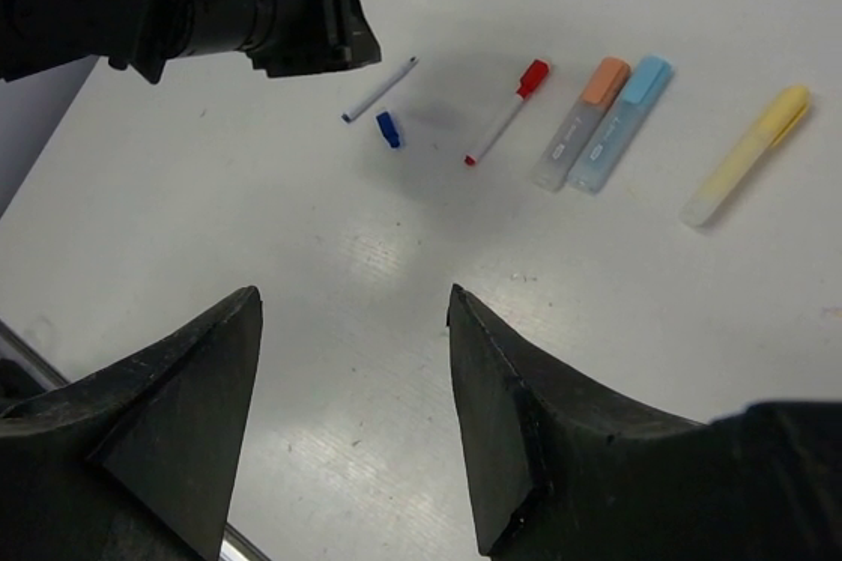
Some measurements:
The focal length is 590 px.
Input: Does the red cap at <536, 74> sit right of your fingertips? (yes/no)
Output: Yes.
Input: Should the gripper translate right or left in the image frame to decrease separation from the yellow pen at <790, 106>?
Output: Right.
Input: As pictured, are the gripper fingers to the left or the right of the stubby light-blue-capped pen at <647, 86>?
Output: Left.
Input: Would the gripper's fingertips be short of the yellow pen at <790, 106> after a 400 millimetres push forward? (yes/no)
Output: No.
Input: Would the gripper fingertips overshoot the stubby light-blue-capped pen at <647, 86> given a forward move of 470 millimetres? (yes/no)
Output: Yes.
